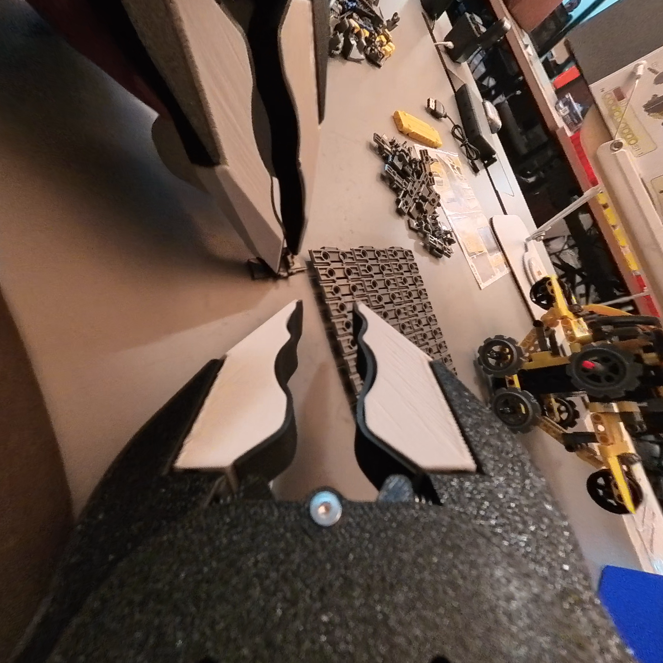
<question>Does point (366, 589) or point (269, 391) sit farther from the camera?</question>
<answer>Point (269, 391).</answer>
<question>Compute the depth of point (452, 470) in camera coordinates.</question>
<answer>Around 2.5 inches.</answer>
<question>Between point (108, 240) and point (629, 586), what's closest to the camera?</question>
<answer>Point (108, 240).</answer>
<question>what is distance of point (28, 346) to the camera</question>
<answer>Around 3.8 inches.</answer>
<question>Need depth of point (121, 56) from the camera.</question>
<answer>Around 3.9 inches.</answer>
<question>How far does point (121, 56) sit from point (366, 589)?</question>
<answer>Around 6.6 inches.</answer>
